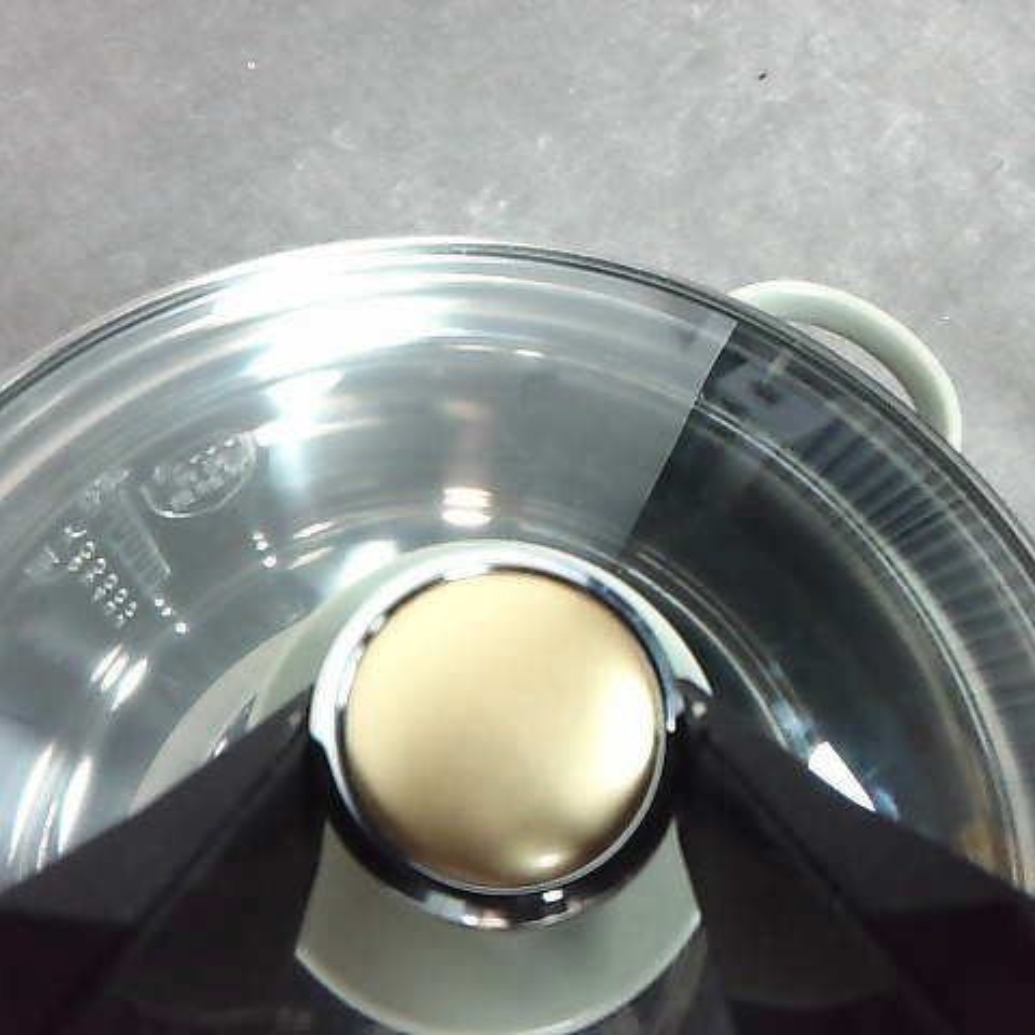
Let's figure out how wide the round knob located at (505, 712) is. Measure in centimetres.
3.5 centimetres.
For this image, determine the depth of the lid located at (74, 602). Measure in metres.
0.205 metres.
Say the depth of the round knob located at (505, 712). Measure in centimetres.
10.7 centimetres.
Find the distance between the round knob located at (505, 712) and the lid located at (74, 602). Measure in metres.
0.132 metres.
